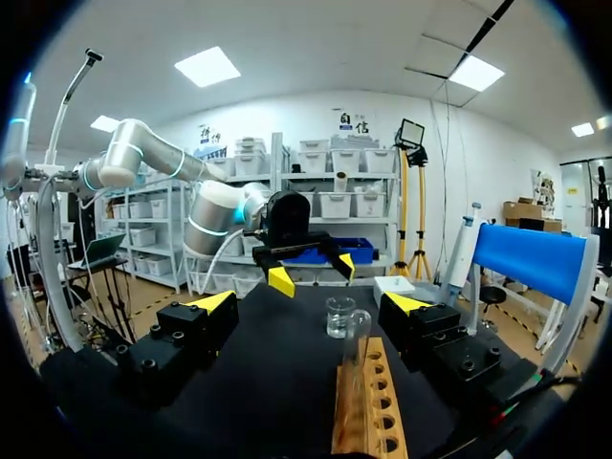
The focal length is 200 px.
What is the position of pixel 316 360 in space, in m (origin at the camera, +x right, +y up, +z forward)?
(0.014, -0.267, 0.331)

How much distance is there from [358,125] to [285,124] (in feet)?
3.011

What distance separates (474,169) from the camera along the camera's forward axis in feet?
6.849

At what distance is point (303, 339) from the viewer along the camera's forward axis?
1.315ft

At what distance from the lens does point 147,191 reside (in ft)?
7.201

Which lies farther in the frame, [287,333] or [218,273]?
[218,273]

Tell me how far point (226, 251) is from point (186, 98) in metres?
2.240

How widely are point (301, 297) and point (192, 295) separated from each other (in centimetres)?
215.5

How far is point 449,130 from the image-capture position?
209.9 centimetres

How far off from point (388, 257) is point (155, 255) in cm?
324.7

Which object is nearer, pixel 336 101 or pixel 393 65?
pixel 393 65

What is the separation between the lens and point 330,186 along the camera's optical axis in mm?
2221

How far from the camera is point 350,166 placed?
183.0 centimetres

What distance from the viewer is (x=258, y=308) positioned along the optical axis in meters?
0.551

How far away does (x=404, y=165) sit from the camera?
1638 millimetres

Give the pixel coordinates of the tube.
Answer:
(356, 334)

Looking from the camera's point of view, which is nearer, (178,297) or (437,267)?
(178,297)

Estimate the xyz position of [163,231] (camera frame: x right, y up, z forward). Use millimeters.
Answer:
(-2356, -130, 2615)
